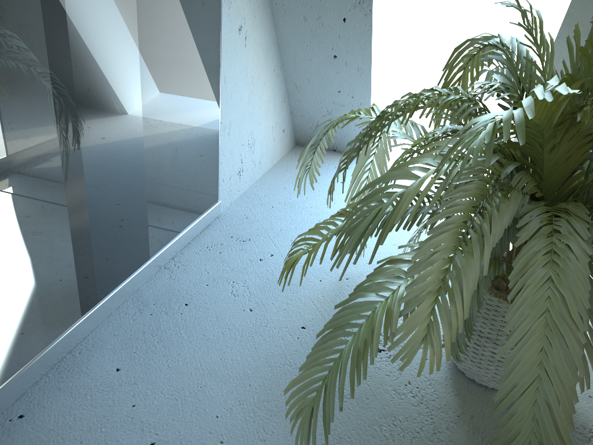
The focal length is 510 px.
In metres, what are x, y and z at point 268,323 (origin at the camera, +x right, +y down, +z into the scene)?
(-0.08, 0.28, 1.44)

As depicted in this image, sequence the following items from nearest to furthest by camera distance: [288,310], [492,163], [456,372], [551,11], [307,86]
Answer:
[492,163] < [456,372] < [288,310] < [551,11] < [307,86]

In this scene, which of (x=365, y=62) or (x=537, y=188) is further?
(x=365, y=62)

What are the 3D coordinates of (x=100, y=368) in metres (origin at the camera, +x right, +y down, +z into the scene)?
(-0.47, 0.35, 1.23)

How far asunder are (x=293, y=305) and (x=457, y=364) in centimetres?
48

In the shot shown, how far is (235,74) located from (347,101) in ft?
2.39

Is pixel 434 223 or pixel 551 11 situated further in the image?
pixel 551 11

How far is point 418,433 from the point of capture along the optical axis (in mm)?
1133

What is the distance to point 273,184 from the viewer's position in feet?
7.68

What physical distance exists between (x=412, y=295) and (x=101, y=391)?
29.9 inches

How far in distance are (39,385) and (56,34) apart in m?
0.77

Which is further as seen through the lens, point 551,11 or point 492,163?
point 551,11

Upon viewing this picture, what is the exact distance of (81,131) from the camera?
1.15 metres

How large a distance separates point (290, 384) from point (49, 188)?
652 millimetres

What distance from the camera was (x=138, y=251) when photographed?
149cm

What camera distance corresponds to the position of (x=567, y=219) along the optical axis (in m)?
0.89

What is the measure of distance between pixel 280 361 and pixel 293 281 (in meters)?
0.38

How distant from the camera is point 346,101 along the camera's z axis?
8.05 ft

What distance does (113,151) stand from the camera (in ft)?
4.21

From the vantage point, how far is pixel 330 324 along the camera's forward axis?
35.8 inches

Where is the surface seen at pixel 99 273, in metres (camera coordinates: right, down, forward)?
(-0.51, 0.13, 1.33)

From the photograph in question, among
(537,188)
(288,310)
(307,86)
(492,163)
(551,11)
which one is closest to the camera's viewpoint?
(492,163)

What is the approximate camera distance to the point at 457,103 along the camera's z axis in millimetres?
1038
